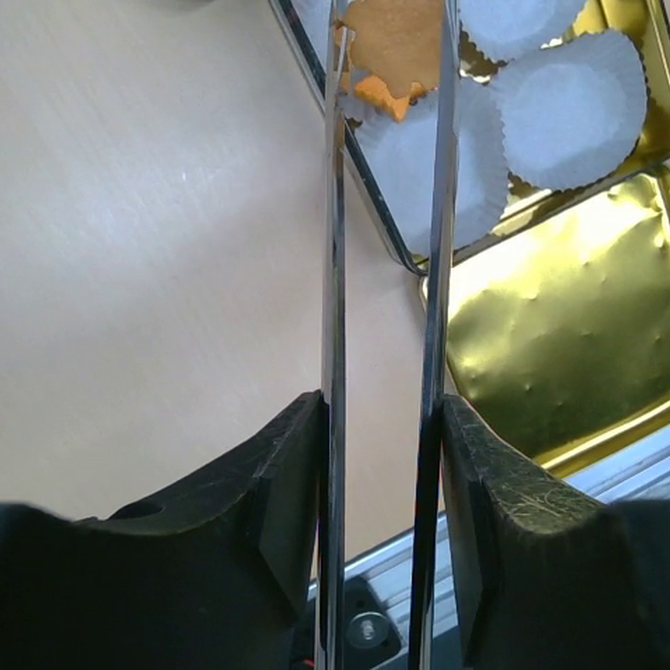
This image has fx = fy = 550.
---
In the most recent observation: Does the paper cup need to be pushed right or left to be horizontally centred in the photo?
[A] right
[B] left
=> [B] left
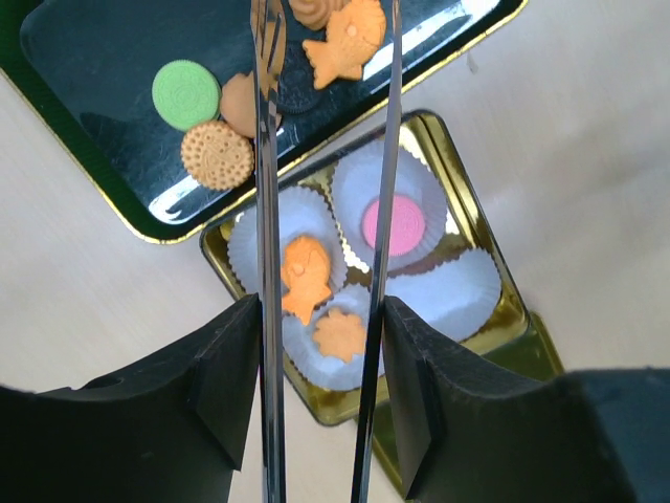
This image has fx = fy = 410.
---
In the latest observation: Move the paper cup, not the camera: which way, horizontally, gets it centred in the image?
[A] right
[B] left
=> [B] left
